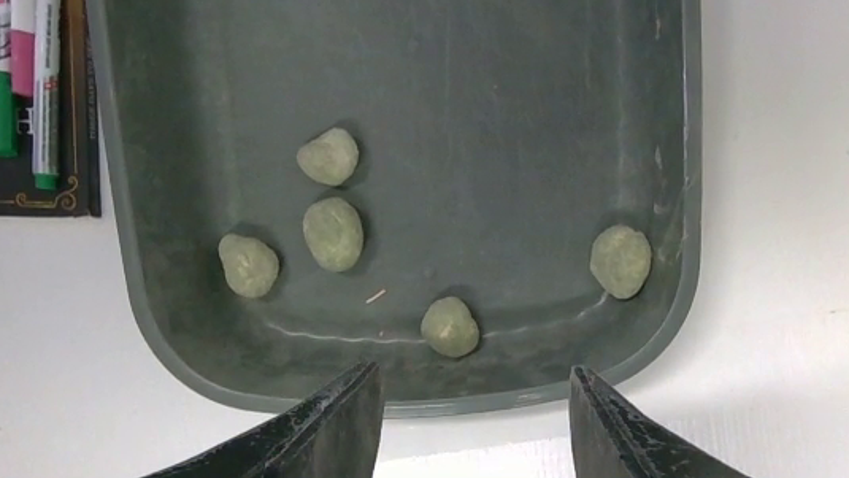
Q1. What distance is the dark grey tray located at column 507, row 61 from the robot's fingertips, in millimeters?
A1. 224

